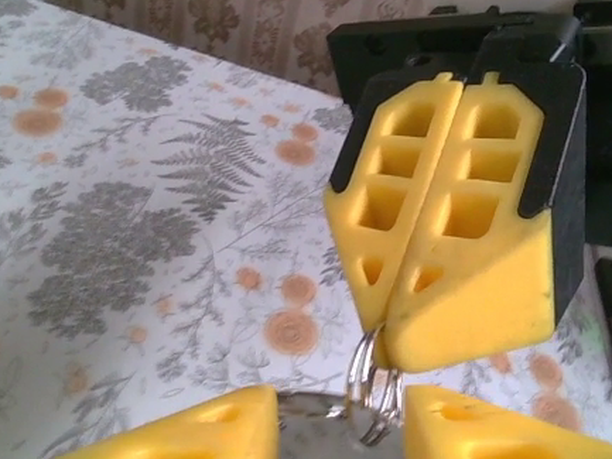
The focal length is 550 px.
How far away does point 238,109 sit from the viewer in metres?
0.59

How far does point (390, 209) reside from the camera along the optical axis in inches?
4.75

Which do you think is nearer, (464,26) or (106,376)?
(464,26)

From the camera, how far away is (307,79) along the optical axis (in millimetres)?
718

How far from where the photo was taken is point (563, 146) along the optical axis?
0.343ft

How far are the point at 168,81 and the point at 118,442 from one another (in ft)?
1.88

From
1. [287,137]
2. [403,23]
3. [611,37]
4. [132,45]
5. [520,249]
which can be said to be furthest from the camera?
[132,45]

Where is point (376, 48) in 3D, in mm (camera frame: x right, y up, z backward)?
(20, 51, -154)

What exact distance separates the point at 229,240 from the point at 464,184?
1.160ft

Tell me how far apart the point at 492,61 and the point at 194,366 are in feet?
0.97

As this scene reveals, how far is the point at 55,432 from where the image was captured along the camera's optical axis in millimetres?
318

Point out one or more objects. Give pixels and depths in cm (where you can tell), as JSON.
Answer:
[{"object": "wire keyring", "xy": [369, 380]}, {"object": "table", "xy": [86, 222], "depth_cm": 43.3}]

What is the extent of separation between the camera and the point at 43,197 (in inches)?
17.43

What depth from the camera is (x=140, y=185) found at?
474 millimetres

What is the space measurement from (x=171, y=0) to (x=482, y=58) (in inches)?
25.92

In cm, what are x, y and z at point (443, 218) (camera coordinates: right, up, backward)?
(2.8, 0.2, -11.1)

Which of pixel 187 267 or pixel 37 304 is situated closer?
pixel 37 304

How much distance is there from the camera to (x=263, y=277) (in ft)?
1.42
